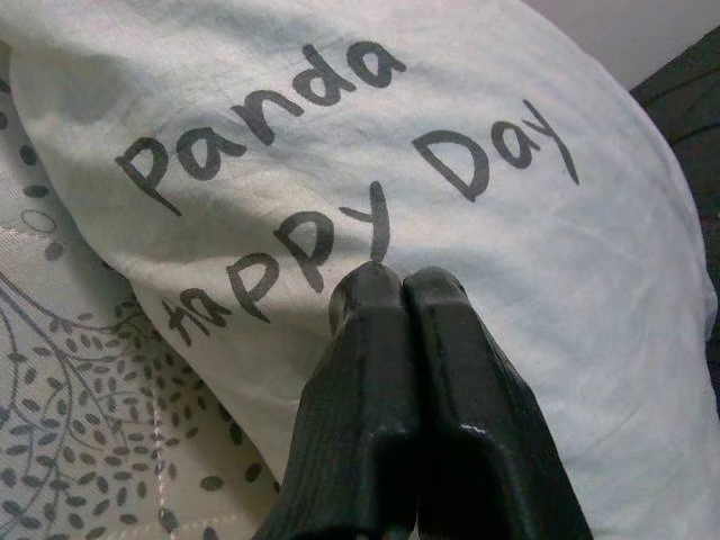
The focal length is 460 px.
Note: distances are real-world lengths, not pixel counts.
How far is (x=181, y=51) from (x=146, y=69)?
11 millimetres

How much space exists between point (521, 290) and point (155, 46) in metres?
0.124

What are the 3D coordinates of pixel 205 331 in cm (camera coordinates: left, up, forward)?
(5.0, -2.1, 14.6)

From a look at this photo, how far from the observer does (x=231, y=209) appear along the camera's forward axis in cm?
12.0

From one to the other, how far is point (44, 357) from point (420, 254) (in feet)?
0.407

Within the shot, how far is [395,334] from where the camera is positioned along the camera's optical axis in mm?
70

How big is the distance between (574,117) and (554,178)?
0.040 meters

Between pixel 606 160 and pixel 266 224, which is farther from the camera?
pixel 606 160

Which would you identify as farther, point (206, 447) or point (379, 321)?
point (206, 447)

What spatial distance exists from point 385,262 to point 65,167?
0.121 m

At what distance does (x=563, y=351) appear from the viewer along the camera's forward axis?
4.80 inches

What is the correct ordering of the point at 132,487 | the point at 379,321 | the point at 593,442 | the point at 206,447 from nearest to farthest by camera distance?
the point at 379,321 → the point at 593,442 → the point at 132,487 → the point at 206,447

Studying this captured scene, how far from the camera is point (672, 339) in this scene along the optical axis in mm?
152

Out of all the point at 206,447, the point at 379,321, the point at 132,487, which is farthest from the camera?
the point at 206,447

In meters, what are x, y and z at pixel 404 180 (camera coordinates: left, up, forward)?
(-0.012, 0.023, 0.123)

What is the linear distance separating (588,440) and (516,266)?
4.8 centimetres

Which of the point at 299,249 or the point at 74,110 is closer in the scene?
the point at 299,249

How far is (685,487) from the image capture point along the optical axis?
0.407ft

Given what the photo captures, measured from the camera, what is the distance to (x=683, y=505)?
12.1 centimetres

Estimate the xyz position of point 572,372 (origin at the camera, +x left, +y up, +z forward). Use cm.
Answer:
(-5.6, -2.8, 12.1)

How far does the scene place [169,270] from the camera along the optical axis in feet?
0.463

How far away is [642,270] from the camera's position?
0.159m

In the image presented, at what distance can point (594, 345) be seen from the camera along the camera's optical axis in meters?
0.126
